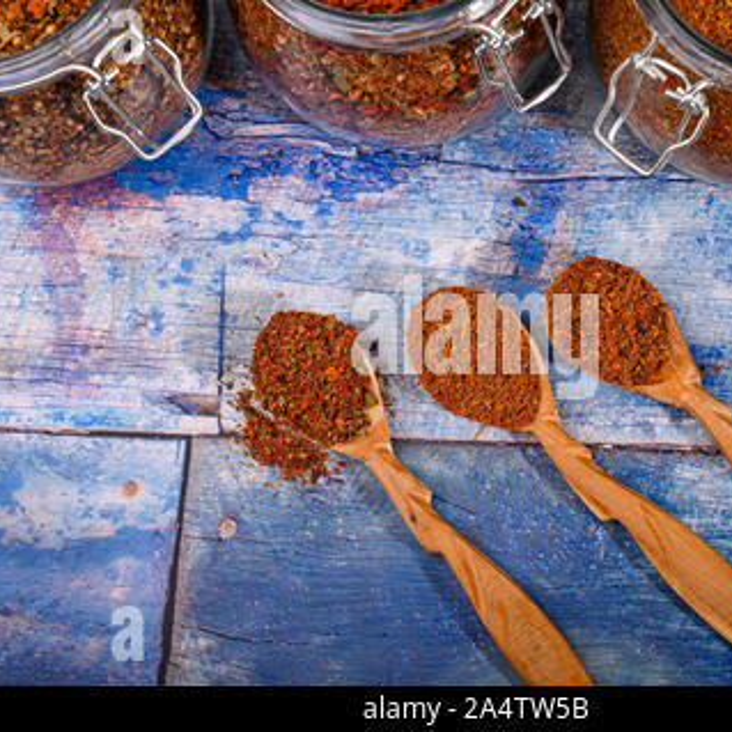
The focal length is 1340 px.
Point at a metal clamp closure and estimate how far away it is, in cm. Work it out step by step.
Location: (113, 67)
Edge pixels: (113, 19), (159, 157)
Span in the image = √((159 - 113)² + (157 - 19)²) = 145 px
Physical span ≈ 4.7 cm
Distance = focal length · physical span / span in the image = 1340 · 4.7 / 145 = 43.4 cm
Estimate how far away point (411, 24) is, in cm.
42.0
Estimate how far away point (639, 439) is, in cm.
50.6
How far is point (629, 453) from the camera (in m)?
0.506
